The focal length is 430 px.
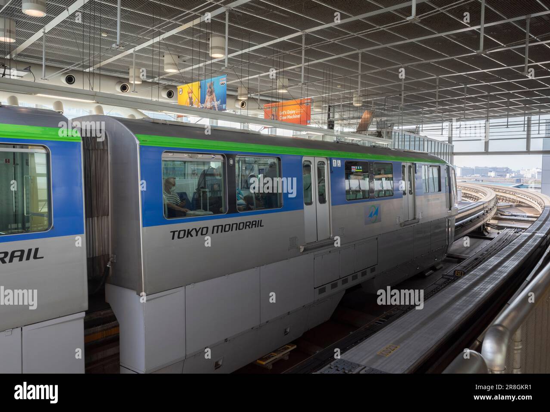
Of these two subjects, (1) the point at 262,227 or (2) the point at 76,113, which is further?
(2) the point at 76,113

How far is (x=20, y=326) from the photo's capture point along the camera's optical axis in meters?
4.34

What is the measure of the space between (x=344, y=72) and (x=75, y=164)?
15.7 metres

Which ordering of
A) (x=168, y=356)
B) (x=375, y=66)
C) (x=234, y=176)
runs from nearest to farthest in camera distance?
(x=168, y=356) < (x=234, y=176) < (x=375, y=66)

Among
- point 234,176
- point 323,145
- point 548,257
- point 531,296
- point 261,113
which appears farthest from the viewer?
point 261,113

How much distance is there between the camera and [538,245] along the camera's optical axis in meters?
13.7

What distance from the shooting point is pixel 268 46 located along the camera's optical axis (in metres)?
14.8

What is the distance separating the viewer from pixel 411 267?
11.8 meters

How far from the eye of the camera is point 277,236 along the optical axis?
23.6ft

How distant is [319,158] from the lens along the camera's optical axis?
835 centimetres

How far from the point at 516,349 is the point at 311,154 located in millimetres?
5874

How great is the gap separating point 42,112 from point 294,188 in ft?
13.6

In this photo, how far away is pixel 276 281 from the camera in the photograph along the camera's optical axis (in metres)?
7.16

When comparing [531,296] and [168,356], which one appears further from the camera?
[168,356]

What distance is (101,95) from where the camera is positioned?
255 inches

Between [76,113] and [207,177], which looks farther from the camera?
[76,113]

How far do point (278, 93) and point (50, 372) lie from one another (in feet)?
66.1

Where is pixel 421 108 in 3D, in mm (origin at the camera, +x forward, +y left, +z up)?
(29374, -9987, 6623)

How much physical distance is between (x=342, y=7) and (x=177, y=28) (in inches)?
194

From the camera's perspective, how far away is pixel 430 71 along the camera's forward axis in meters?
18.2

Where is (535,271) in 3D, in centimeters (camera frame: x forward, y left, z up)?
(844, -510, -129)

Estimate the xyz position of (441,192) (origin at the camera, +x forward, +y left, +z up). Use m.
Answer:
(13.66, -5.29, 0.43)

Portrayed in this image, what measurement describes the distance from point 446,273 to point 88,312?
32.1 ft
